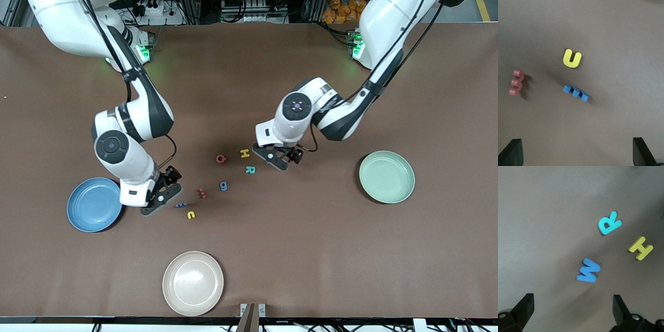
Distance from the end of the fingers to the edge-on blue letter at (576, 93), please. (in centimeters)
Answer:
Close to 10.0 cm.
